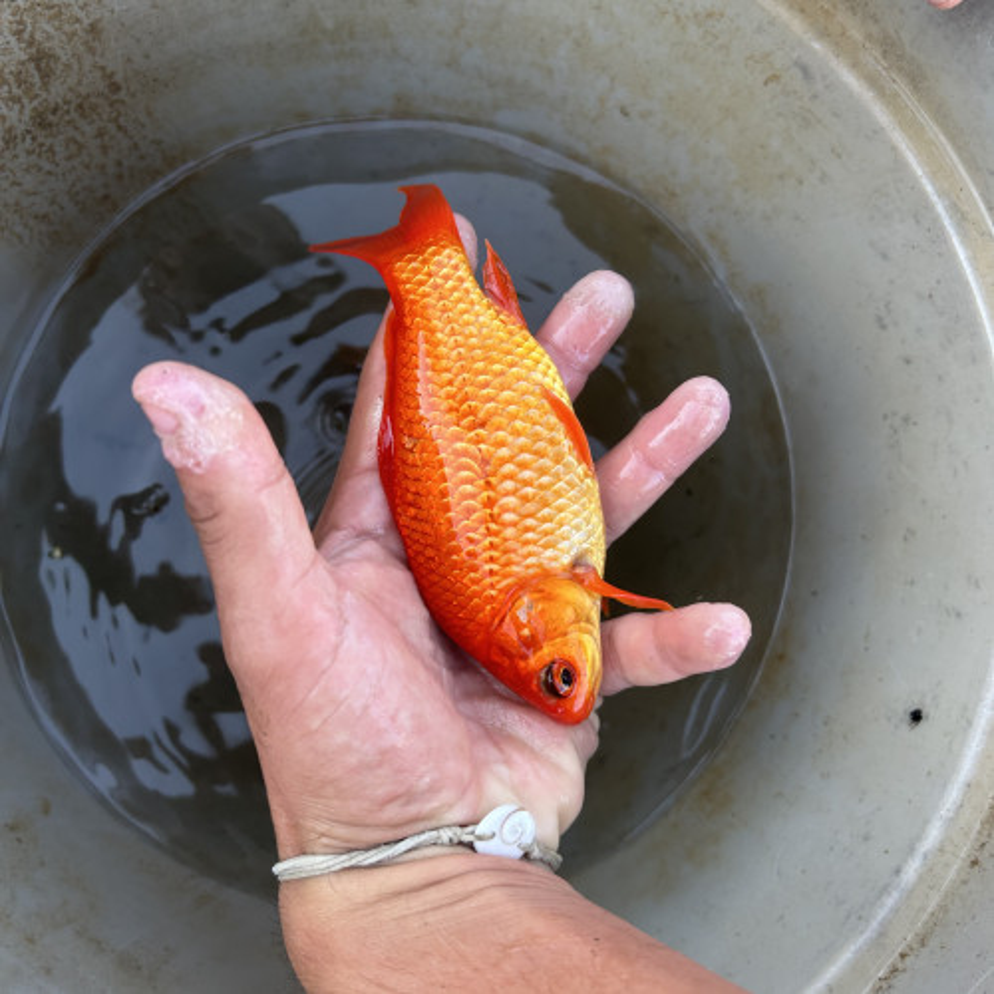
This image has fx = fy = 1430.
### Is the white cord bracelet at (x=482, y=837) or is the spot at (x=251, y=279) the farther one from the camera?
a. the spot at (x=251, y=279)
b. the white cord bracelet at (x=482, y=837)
a. the spot at (x=251, y=279)

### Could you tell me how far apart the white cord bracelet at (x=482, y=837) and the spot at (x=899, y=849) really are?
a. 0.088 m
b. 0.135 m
b. 0.135 m

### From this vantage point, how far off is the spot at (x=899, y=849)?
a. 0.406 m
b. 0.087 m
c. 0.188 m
a. 0.406 m

